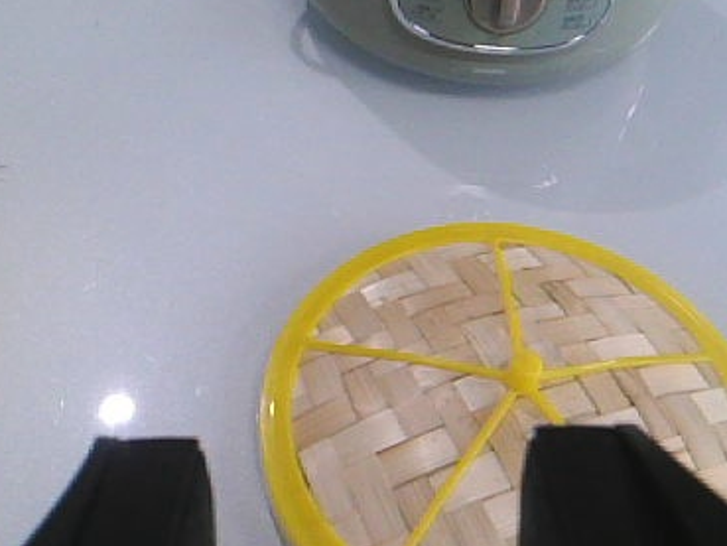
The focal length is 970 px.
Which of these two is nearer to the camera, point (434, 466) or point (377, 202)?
point (434, 466)

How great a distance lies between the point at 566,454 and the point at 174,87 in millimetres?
495

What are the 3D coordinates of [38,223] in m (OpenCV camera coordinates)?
(-0.166, -0.025, 0.493)

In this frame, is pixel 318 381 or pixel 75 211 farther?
pixel 75 211

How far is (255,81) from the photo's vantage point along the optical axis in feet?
1.88

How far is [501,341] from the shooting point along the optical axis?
42.3cm

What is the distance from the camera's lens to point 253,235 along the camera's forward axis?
498 mm

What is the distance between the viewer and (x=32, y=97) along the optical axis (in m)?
0.55

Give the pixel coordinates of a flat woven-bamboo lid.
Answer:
(517, 440)

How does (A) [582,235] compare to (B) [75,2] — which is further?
(B) [75,2]

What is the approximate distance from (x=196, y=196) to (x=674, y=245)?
25.3cm

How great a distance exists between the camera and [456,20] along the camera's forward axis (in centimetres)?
51.4

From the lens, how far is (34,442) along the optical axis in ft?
1.37

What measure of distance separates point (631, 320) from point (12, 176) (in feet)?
1.06

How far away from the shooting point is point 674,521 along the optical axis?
0.298 ft

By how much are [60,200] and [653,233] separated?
1.025 ft

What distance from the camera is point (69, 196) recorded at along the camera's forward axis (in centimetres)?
50.7

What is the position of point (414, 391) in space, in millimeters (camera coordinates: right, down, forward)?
(22, 50, 410)
